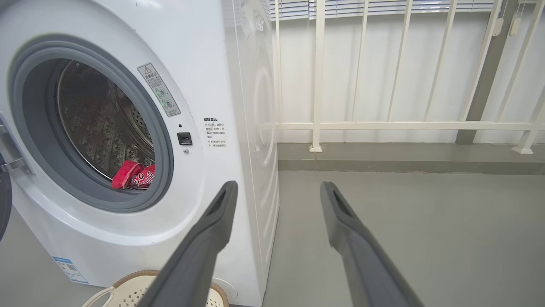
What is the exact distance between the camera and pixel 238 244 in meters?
0.429

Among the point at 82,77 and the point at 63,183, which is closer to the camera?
the point at 63,183

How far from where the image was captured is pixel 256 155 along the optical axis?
0.445m

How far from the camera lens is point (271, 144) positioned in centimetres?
65.3

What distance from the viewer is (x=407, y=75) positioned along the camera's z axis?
112.6 centimetres

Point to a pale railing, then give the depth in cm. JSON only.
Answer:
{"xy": [383, 126], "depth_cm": 120.7}

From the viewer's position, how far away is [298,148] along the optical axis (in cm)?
138.3

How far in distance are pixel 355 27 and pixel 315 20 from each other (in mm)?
221

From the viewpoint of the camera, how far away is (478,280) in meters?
0.572

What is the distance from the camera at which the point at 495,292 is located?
53.2 centimetres

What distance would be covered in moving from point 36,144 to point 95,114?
0.292 m

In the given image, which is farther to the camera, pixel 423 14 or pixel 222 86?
pixel 423 14

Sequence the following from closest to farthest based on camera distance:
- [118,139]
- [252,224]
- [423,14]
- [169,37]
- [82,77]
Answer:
[169,37], [252,224], [82,77], [118,139], [423,14]

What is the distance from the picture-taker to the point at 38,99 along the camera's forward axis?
0.401 m

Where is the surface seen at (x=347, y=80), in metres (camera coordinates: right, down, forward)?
(0.446, -0.527, 1.218)

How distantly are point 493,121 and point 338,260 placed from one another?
1282 mm

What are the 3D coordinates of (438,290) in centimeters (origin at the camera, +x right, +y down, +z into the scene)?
(46.8, 33.6, 55.9)

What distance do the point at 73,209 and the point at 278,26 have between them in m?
1.210
